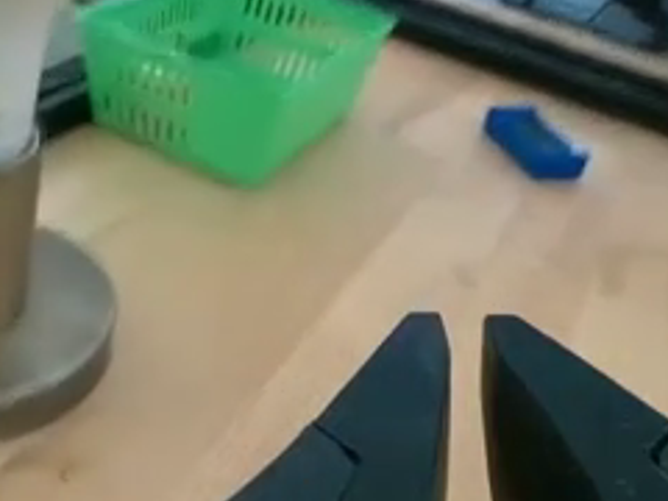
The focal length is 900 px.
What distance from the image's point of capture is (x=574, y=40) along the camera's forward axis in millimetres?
689

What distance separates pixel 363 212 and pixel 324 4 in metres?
0.148

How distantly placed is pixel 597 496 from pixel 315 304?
0.983 feet

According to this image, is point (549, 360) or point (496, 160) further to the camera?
point (496, 160)

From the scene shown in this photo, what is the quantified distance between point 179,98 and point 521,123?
0.704ft

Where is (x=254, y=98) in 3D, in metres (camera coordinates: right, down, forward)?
(-0.034, -0.067, 0.396)

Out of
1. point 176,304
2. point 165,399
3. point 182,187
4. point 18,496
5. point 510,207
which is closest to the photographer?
point 18,496

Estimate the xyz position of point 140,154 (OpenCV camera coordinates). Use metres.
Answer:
(-0.091, -0.046, 0.433)

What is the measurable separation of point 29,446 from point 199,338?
2.95 inches

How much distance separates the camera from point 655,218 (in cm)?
49.0

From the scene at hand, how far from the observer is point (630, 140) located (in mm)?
577

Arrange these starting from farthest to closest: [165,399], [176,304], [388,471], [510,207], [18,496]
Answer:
[510,207]
[176,304]
[165,399]
[18,496]
[388,471]

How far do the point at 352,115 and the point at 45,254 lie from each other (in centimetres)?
24.1

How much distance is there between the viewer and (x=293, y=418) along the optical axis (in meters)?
0.309

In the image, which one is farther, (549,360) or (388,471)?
(549,360)

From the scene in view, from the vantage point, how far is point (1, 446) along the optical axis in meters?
0.274

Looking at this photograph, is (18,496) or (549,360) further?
(18,496)

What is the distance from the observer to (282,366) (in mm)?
330

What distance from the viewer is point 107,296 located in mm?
313

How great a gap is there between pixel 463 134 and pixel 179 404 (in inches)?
11.26

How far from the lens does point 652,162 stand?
55.4 cm

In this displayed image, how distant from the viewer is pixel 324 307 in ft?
1.194

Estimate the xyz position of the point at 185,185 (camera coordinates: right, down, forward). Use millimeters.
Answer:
(-68, -31, 420)
